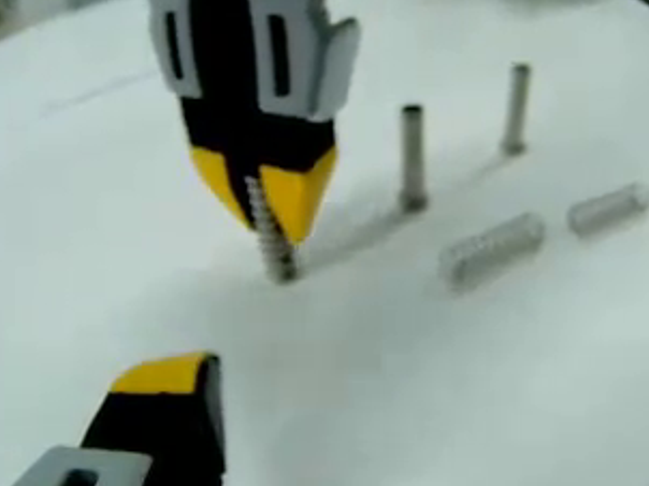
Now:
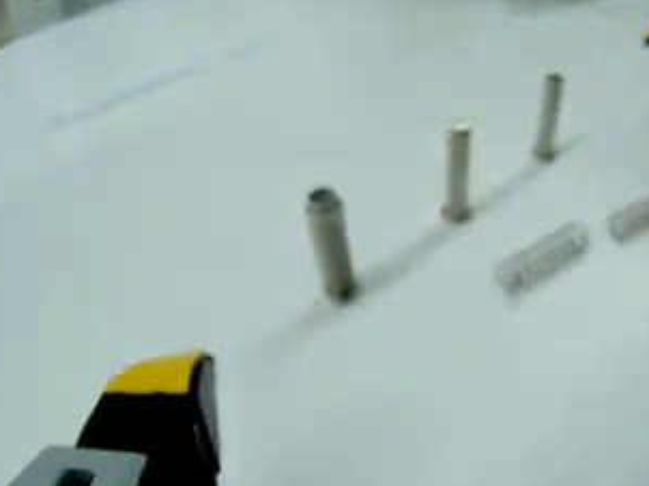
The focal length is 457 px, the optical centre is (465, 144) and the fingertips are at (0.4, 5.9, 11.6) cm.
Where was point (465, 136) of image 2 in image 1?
[416, 115]
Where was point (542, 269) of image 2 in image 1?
[493, 259]
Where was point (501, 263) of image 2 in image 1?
[450, 251]
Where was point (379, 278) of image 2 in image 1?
[325, 261]
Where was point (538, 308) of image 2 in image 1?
[490, 299]
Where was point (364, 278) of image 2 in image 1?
[310, 261]
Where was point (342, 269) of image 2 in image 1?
[284, 249]
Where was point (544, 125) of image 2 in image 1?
[512, 118]
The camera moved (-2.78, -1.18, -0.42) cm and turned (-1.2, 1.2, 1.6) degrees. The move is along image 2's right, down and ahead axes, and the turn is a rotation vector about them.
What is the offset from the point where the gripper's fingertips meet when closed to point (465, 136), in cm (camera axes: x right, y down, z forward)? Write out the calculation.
In image 1: (416, 115)
Lens distortion: small
Without the rotation = (416, 115) rotated by (1.2, -1.2, -1.6) degrees = (405, 107)
Shift in x = 405 - 465 = -60 px
Pixels from centre = 405 - 465 = -60 px
Depth = (focal length · move right - pixels from centre · move ahead) / shift = (457 · (-2.78) - (-60) · (-0.42)) / (-60) = (-1270.46 - 25.2) / (-60) = -1295.66 / (-60) = 21.6 cm
Right of the camera = (x - centre x) · depth / focal length = (465 - 465) · 21.6 / 457 = 0.0 cm
Down from the camera = (y - centre y) · depth / focal length = (136 - 144) · 21.6 / 457 = -0.4 cm
From the fingertips = (right, down, depth) - fingertips = (0.0, -0.4, 21.6) - (0.4, 5.9, 11.6) = (-0.4, -6.3, 10.0) cm
Between the fingers? no
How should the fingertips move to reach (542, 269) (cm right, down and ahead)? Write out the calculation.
In image 1: (493, 259)
Lens distortion: small
Without the rotation = (493, 259) rotated by (1.2, -1.2, -1.6) degrees = (486, 248)
Shift in x = 486 - 542 = -56 px
Pixels from centre = 486 - 465 = 21 px
Depth = (focal length · move right - pixels from centre · move ahead) / shift = (457 · (-2.78) - 21 · (-0.42)) / (-56) = (-1270.46 - (-8.82)) / (-56) = -1261.64 / (-56) = 22.5 cm
Right of the camera ≈ 4.0 cm
Down from the camera ≈ 6.4 cm
From the fingertips = (right, down, depth) - fingertips = (4.0, 6.4, 22.5) - (0.4, 5.9, 11.6) = (3.6, 0.5, 10.9) cm
Between the fingers? no
